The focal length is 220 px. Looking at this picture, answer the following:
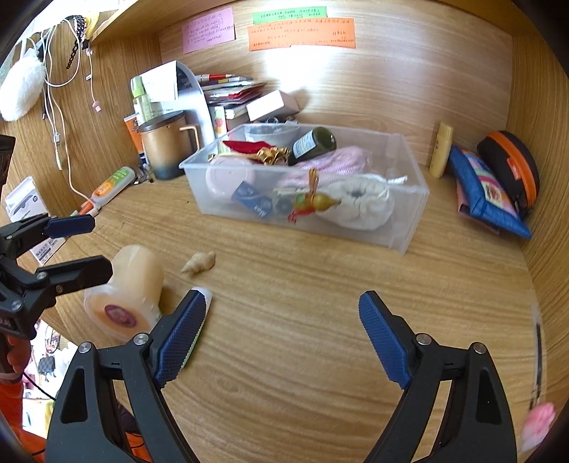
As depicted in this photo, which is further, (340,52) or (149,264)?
(340,52)

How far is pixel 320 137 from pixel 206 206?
173mm

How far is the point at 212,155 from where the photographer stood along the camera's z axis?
268 mm

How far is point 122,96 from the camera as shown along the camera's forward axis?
1.072 ft

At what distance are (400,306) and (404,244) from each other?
2.55 inches

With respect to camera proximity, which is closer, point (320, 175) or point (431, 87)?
point (320, 175)

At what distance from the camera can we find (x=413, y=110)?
0.300 m

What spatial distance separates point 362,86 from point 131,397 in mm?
461

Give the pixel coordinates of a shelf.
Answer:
(117,21)

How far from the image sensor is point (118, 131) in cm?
35.7

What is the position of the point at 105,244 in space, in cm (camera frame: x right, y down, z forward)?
(-26.0, 1.1, 25.0)

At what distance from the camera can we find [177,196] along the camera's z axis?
32.1 cm

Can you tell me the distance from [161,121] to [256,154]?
192 mm

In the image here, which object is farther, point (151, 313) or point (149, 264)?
point (149, 264)

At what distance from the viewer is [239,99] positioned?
32.6 cm

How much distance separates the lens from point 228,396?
12.3 centimetres

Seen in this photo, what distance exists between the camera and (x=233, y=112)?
334 mm

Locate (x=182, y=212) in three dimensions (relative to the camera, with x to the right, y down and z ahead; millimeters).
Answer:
(-137, -34, 286)
